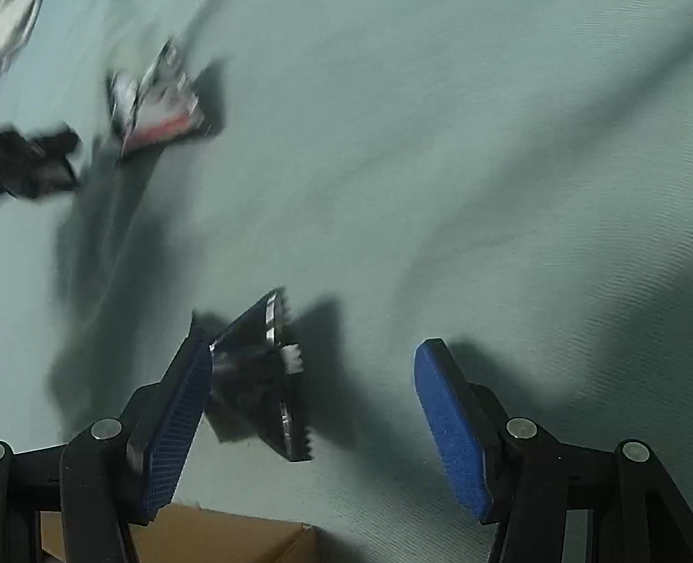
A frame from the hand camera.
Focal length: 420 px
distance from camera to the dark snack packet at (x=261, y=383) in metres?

0.141

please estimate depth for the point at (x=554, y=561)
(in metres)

0.048

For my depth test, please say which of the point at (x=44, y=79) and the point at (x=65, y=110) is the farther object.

point at (x=44, y=79)

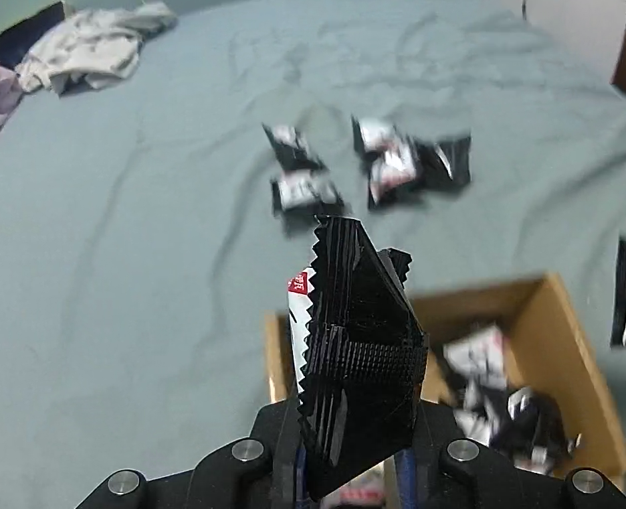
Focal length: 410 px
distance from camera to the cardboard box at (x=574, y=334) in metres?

0.198

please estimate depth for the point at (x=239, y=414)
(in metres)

0.259

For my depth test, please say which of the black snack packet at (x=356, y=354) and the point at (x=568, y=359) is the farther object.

point at (x=568, y=359)

